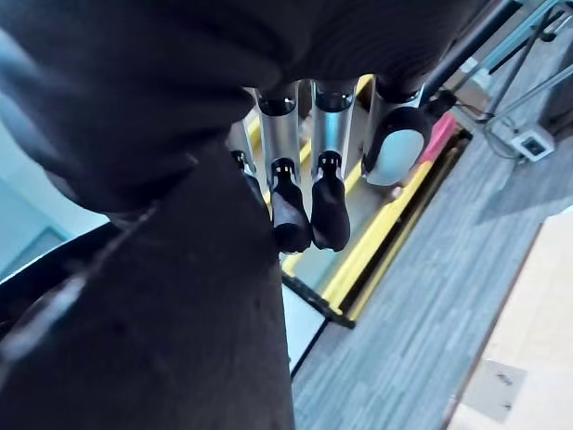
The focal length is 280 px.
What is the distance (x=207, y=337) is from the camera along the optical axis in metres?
0.06

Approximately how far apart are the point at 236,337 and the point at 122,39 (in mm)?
61

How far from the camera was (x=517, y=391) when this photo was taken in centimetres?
21.4

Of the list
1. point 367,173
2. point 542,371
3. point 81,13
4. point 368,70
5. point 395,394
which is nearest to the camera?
point 81,13

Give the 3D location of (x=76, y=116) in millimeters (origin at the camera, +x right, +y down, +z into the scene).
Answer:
(-31, -15, 42)

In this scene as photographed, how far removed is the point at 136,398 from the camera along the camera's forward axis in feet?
0.14

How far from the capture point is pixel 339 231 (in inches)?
4.51

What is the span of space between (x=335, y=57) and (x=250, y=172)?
0.202 feet

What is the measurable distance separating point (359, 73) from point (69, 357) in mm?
77

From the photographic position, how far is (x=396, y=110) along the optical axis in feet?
0.29

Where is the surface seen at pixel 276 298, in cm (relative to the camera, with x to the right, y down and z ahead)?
(-0.3, 2.6, 8.7)

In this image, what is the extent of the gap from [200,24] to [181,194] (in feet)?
0.11

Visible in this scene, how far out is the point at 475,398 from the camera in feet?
0.80

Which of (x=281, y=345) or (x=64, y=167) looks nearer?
(x=64, y=167)

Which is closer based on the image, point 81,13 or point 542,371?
point 81,13

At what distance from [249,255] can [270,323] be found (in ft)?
0.07

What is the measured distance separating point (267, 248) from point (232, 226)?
0.72 inches

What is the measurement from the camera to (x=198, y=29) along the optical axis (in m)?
0.04

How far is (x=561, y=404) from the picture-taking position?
7.12 inches

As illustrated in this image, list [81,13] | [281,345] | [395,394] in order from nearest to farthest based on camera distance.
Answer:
[81,13], [281,345], [395,394]

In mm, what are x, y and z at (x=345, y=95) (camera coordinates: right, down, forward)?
(21, -42, 102)

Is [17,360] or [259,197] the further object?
[259,197]

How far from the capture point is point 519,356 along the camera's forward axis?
23.3 centimetres
